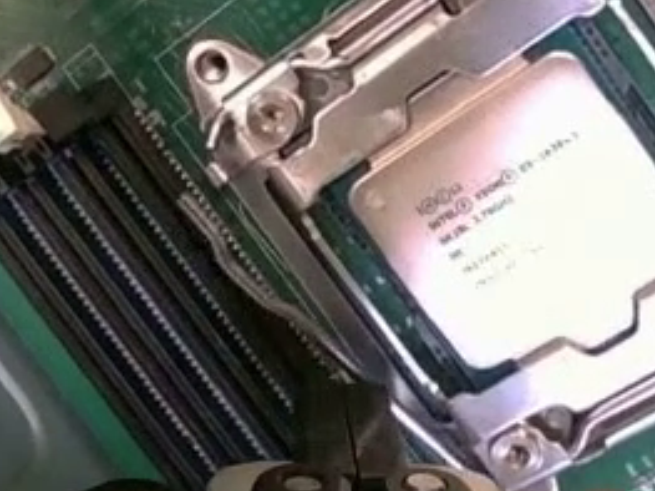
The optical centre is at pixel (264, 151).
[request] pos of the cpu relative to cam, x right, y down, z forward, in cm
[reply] (4.1, 1.0, 15.3)
